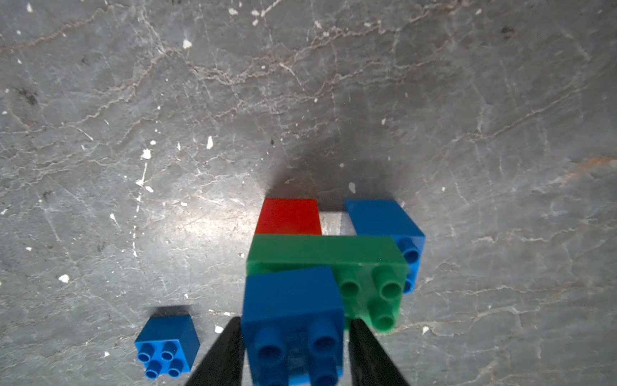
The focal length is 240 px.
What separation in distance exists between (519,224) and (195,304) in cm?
22.5

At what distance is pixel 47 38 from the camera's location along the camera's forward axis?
4.41 inches

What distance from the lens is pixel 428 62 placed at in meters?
0.12

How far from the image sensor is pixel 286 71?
0.398ft

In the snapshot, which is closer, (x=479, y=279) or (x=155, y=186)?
(x=155, y=186)

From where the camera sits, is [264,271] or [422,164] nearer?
[264,271]

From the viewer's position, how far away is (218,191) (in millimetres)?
143

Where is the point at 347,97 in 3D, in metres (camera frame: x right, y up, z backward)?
(0.020, 0.047, -0.127)

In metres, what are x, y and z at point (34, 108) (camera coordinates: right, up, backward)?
(-0.146, 0.042, -0.123)

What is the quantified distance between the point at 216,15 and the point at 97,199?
12.3 cm

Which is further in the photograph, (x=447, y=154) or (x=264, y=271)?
(x=447, y=154)

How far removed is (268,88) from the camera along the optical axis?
124 millimetres

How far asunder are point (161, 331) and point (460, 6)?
25.0cm

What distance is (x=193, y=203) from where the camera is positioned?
0.478ft

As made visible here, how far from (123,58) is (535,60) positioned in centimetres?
20.6

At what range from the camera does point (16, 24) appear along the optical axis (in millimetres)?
110

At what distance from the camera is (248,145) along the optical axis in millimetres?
134
